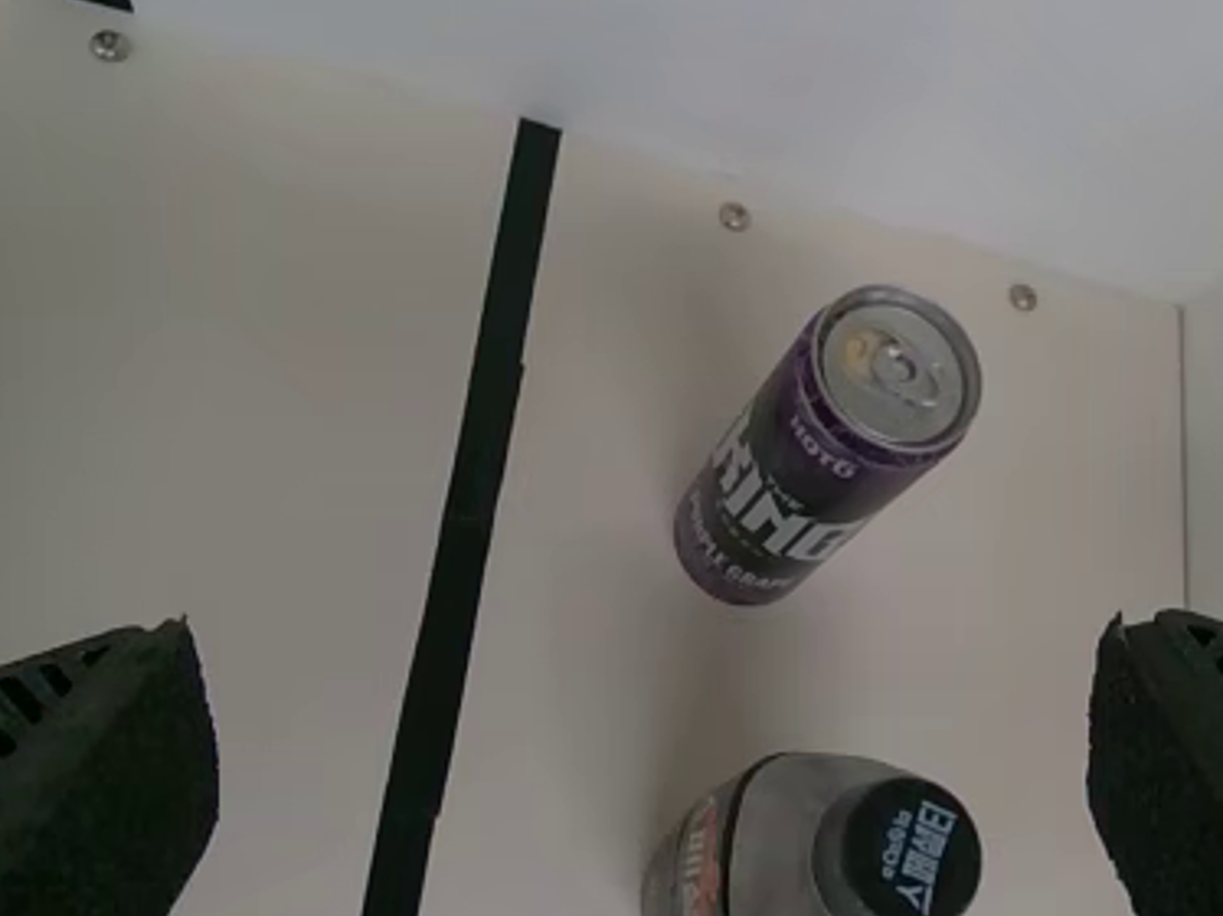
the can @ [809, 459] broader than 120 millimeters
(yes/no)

no

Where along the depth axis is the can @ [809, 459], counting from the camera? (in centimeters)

The camera is 38.7 centimeters from the can @ [809, 459].

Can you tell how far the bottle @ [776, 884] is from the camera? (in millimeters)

Close to 339 millimeters.

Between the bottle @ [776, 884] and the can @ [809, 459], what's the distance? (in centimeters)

It comes to 12.6 centimeters.

